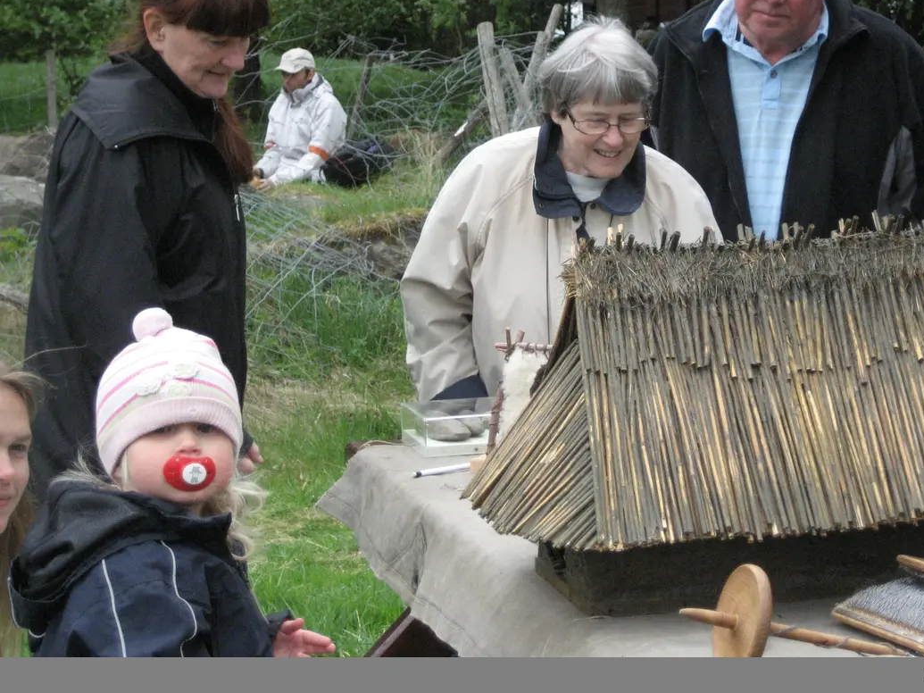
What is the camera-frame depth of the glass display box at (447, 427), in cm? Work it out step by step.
Edges: (401, 431), (489, 425)
Real span across the view ≈ 19.0 cm
Span in the image = √((489 − 401)² + (431 − 425)²) = 88 px
Focal length ≈ 1360 px
Distance from the camera = focal length × real span / span in the image = 1360 × 19.0 / 88 = 293.6 cm
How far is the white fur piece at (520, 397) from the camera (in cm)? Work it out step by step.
Edges: (533, 352), (496, 440)
Real span across the view ≈ 18.2 cm
Span in the image = √((533 − 496)² + (440 − 352)²) = 95 px
Distance from the camera = focal length × real span / span in the image = 1360 × 18.2 / 95 = 260.5 cm
